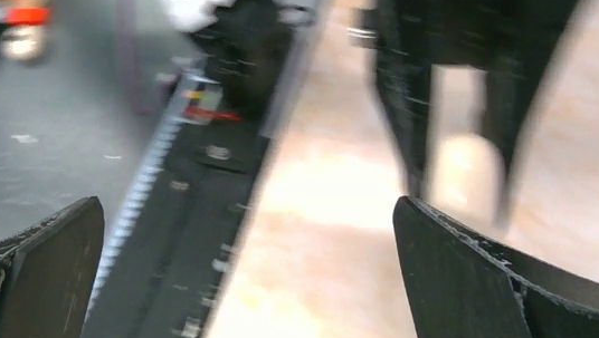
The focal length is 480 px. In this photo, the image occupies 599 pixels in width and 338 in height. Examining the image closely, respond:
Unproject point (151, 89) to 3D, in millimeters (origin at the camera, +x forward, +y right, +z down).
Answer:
(575, -182, -97)

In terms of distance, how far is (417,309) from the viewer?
13.4cm

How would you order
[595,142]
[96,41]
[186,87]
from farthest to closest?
[96,41]
[186,87]
[595,142]

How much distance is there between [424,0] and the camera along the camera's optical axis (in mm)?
164

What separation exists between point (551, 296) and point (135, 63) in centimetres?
59.9

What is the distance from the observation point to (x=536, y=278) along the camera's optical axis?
0.297 feet

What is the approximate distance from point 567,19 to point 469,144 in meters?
0.05

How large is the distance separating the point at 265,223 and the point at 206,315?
10.1 cm

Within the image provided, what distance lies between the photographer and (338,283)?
44.0 cm

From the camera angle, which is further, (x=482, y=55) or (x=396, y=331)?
(x=396, y=331)

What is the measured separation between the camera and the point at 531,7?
0.16m

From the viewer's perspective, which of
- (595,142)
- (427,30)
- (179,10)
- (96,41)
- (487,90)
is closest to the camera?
(427,30)

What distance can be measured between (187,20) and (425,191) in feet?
1.00

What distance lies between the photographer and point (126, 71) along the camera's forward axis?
0.59m

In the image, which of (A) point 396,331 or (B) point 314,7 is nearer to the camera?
(A) point 396,331

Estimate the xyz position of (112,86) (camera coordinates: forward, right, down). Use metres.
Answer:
(0.587, -0.236, -0.104)

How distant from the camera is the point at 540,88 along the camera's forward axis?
175 millimetres

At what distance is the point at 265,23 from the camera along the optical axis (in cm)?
43.8

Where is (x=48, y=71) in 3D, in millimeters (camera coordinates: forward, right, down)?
(614, -336, -130)

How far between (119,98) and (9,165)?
0.494ft

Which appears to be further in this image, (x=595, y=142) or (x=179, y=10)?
(x=595, y=142)

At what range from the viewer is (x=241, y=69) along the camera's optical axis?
450 mm

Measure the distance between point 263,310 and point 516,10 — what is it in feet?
1.12
